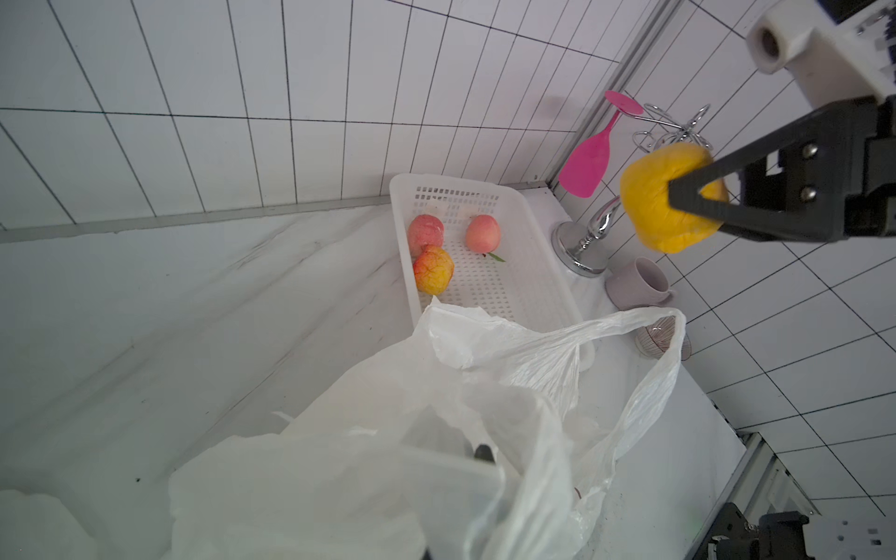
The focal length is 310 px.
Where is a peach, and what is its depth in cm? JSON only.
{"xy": [483, 230], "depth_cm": 57.5}
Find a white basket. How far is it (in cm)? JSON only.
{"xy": [521, 290], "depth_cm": 57.0}
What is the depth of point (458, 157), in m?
0.670
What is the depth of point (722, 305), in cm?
64.2
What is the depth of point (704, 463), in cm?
55.2
